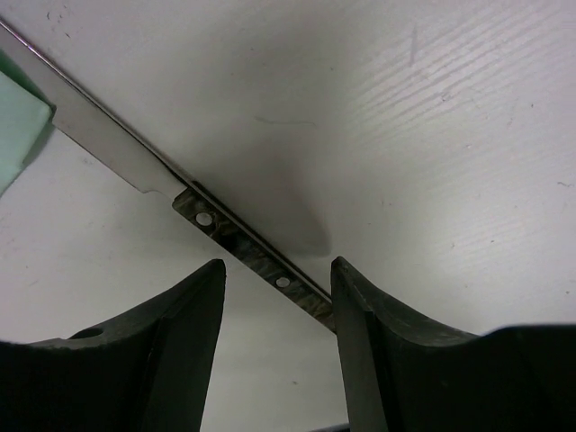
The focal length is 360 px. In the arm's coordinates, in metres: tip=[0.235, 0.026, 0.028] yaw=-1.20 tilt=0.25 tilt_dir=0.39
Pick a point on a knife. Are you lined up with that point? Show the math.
Knife: at (81, 116)
Spot straight below the gripper: (277, 250)
Offset right in the picture ≈ -0.063 m
Offset up in the picture ≈ 0.062 m
Picture right, in the arm's axes = (cos(yaw), sin(yaw)) = (cos(-1.20), sin(-1.20)) = (0.362, -0.932)
Picture up, in the arm's axes = (-sin(yaw), cos(yaw)) = (0.932, 0.362)
Move = offset right × picture right + offset up × picture up = -0.063 × (0.362, -0.932) + 0.062 × (0.932, 0.362) = (0.035, 0.081) m
Goal = tip + move = (0.235, 0.026) + (0.035, 0.081) = (0.270, 0.107) m
Length of the move = √(0.035² + 0.081²) = 0.088 m
Lined up (within 0.02 m)? 0.088 ≥ 0.02, so no
